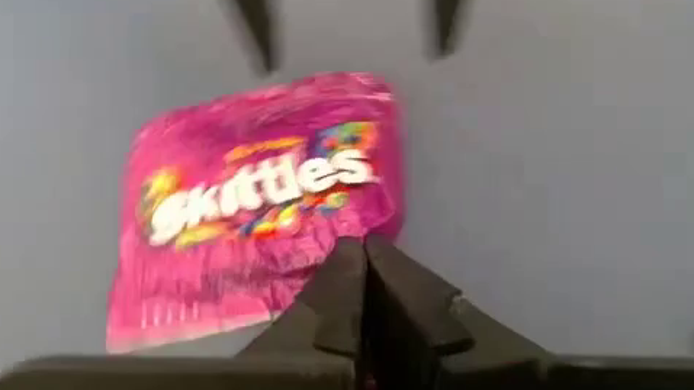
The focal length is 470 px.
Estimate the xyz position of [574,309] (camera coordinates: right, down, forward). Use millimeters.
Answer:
(44, 22, 95)

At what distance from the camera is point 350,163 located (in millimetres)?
117

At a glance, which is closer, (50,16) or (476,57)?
(476,57)

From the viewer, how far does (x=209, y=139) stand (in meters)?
0.128

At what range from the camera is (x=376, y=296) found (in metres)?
0.089

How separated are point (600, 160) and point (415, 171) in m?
0.044

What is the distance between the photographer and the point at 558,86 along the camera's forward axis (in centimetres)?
13.1

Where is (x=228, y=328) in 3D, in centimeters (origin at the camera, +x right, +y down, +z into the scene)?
(-2.6, 2.9, 10.0)

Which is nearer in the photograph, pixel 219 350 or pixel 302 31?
pixel 219 350

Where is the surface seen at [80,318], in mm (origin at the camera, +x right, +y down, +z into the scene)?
(-60, 28, 102)

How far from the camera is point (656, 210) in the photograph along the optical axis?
106 millimetres

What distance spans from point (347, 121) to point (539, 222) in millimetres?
53

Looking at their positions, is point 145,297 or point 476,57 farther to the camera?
point 476,57

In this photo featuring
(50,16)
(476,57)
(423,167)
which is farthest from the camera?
(50,16)

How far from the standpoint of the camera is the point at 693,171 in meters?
0.111

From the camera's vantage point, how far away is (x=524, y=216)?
108 millimetres

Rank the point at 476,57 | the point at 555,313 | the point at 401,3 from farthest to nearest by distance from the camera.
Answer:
the point at 401,3
the point at 476,57
the point at 555,313

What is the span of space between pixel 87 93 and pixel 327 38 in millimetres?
81

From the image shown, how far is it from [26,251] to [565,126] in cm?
14.0

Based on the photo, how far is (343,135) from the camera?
0.400ft

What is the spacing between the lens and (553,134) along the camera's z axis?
0.398 feet

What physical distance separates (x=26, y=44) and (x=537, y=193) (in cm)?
18.6

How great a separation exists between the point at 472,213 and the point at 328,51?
0.073 m
